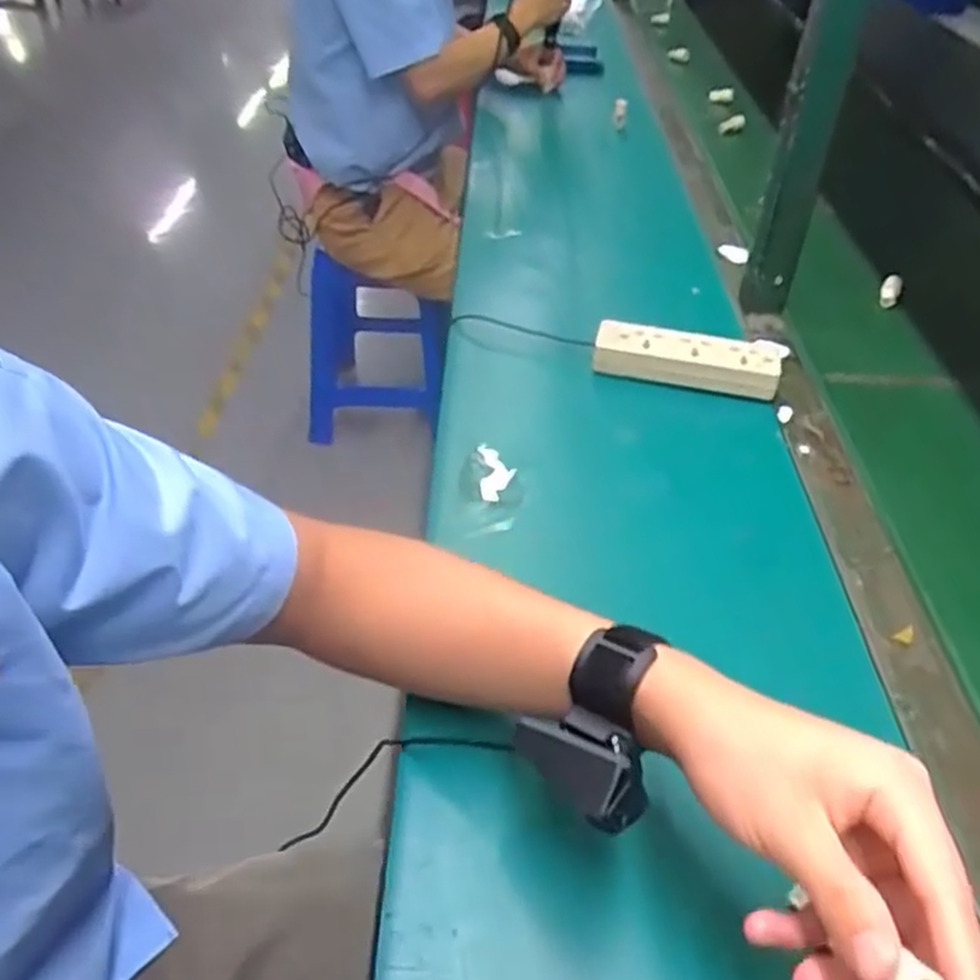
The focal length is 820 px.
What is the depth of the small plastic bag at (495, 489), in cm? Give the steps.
Edges: (483, 443), (483, 534)
Real size ≈ 7.4 cm
Size in the image = 534 - 443 = 91 px
Distance from the camera = focal length × real size / size in the image = 820 × 7.4 / 91 = 66.7 cm
